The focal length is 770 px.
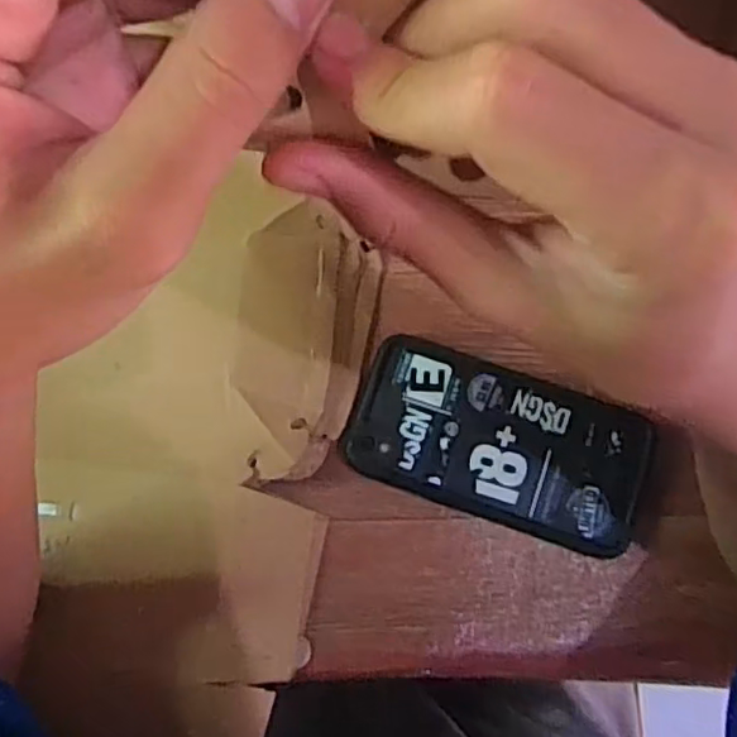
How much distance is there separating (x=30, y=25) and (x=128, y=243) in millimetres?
37

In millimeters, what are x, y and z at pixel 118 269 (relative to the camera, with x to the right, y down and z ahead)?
(-44, -17, 135)

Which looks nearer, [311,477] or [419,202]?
[419,202]

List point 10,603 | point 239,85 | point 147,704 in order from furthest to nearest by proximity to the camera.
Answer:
point 147,704
point 10,603
point 239,85

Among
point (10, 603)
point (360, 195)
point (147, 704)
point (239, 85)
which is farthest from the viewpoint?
point (147, 704)

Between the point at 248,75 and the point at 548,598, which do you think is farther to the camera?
the point at 548,598

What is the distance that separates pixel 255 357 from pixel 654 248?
0.879 feet

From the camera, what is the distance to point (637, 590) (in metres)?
0.381

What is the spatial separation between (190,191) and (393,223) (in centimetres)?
4.3

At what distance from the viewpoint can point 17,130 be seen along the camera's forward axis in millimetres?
128

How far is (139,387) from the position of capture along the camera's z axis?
368mm

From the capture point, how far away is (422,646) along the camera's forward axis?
0.376m

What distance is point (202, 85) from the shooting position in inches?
4.90

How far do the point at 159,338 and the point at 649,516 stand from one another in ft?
0.841

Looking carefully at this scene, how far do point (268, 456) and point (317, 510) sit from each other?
1.47 inches

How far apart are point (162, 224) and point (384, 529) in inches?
10.81

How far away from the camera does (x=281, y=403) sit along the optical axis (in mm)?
375

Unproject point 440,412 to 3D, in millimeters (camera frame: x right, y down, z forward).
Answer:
(36, 22, 389)

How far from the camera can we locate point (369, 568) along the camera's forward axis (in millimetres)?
381

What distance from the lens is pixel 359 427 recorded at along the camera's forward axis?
390 millimetres

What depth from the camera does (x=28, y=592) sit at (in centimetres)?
30.5

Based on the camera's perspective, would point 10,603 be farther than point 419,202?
Yes

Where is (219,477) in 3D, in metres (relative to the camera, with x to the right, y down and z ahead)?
(-0.071, 0.052, 0.367)
